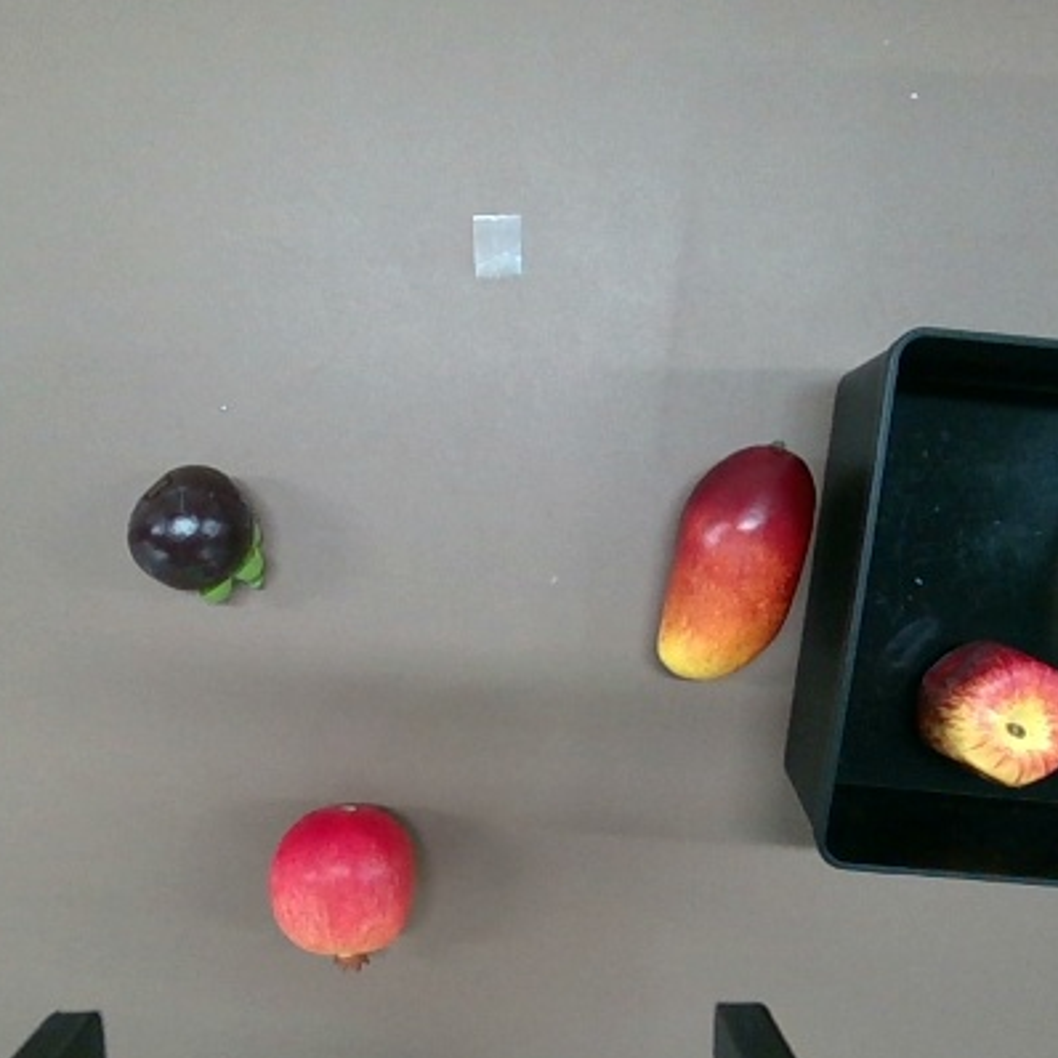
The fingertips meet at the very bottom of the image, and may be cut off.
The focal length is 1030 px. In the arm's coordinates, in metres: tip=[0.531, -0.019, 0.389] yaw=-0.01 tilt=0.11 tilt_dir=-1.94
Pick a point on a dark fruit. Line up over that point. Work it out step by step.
Dark fruit: at (192, 522)
Going straight down, the gripper lands at: (491, 615)
Gap right in the image ≈ -0.142 m
Gap up in the image ≈ 0.056 m
Image right, in the arm's axes = (cos(yaw), sin(yaw)) = (cos(-0.01), sin(-0.01)) = (1.000, -0.010)
Image up, in the arm's axes = (-sin(yaw), cos(yaw)) = (0.010, 1.000)
Move = gap right · image right + gap up · image up = -0.142 · (1.000, -0.010) + 0.056 · (0.010, 1.000) = (-0.141, 0.057) m
New position = tip + move = (0.531, -0.019) + (-0.141, 0.057) = (0.390, 0.038) m
Length of the move = √((-0.141)² + 0.057²) = 0.152 m
Lined up before moving (within 0.02 m)? 0.152 ≥ 0.02, so no
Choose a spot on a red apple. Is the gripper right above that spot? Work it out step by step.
Red apple: at (1000, 711)
Going straight down, the gripper lands at: (491, 615)
Gap right in the image ≈ 0.247 m
Gap up in the image ≈ -0.040 m
Image right, in the arm's axes = (cos(yaw), sin(yaw)) = (cos(-0.01), sin(-0.01)) = (1.000, -0.010)
Image up, in the arm's axes = (-sin(yaw), cos(yaw)) = (0.010, 1.000)
Move = gap right · image right + gap up · image up = 0.247 · (1.000, -0.010) + (-0.040) · (0.010, 1.000) = (0.247, -0.042) m
New position = tip + move = (0.531, -0.019) + (0.247, -0.042) = (0.778, -0.061) m
Length of the move = √(0.247² + (-0.042)²) = 0.251 m
Lined up (within 0.02 m)? 0.251 ≥ 0.02, so no
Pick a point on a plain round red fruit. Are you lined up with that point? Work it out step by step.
Plain round red fruit: at (346, 857)
Going straight down, the gripper lands at: (491, 615)
Gap right in the image ≈ -0.073 m
Gap up in the image ≈ -0.113 m
Image right, in the arm's axes = (cos(yaw), sin(yaw)) = (cos(-0.01), sin(-0.01)) = (1.000, -0.010)
Image up, in the arm's axes = (-sin(yaw), cos(yaw)) = (0.010, 1.000)
Move = gap right · image right + gap up · image up = -0.073 · (1.000, -0.010) + (-0.113) · (0.010, 1.000) = (-0.074, -0.112) m
New position = tip + move = (0.531, -0.019) + (-0.074, -0.112) = (0.457, -0.131) m
Length of the move = √((-0.074)² + (-0.112)²) = 0.134 m
Lined up (within 0.02 m)? 0.134 ≥ 0.02, so no
